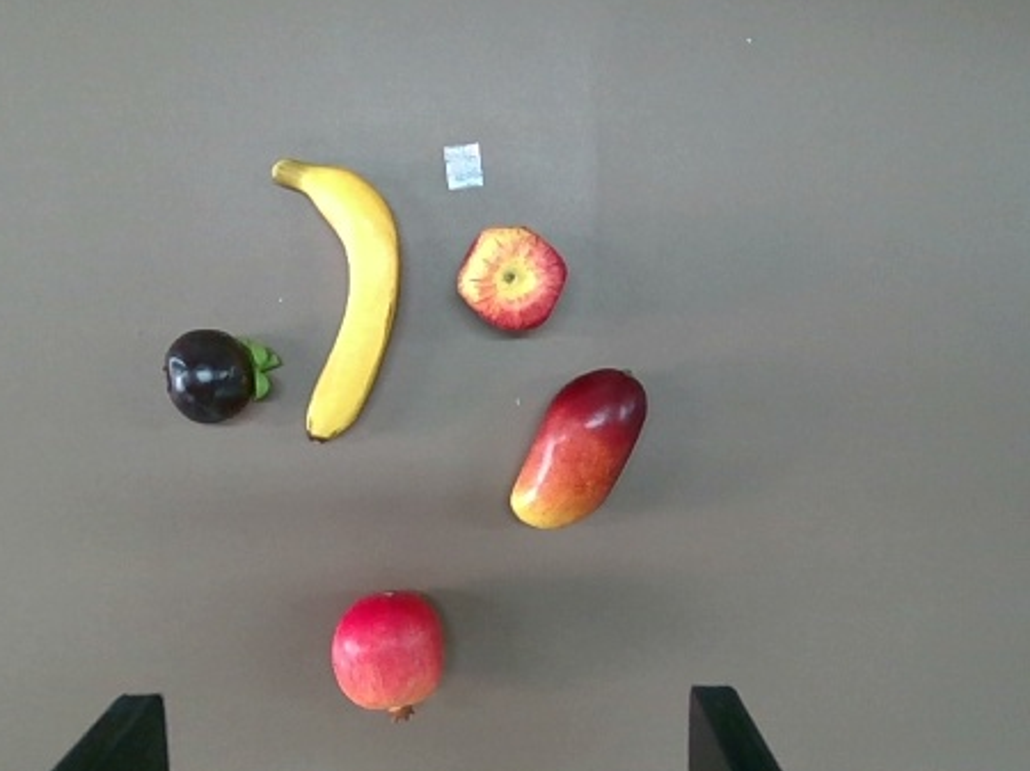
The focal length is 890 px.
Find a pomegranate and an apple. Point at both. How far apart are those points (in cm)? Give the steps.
Pomegranate: at (387, 634), depth: about 58.7 cm
Apple: at (511, 275), depth: about 56.2 cm
Difference in the image plane: about 24.9 cm
Depth difference = 58.7 - 56.2 = 2.5 cm
Straight-line distance = sqrt(difference in the image plane^2 + depth difference^2) = sqrt(24.9^2 + 2.5^2) = 25.0 cm
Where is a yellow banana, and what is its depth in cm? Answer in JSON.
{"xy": [342, 195], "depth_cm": 58.4}
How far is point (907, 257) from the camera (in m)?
0.628
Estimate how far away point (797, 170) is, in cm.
62.0
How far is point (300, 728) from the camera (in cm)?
65.0
